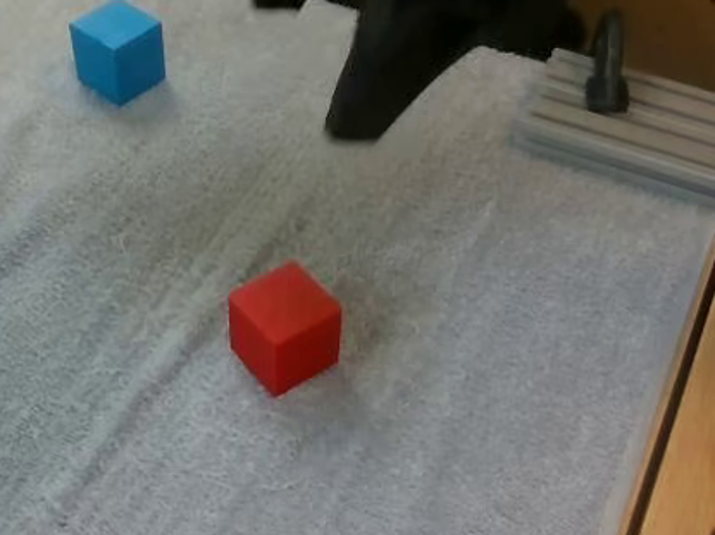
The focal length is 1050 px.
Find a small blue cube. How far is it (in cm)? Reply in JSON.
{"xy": [118, 50], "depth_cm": 64.3}
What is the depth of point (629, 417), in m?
0.50
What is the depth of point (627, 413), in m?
0.50
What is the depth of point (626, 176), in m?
0.61
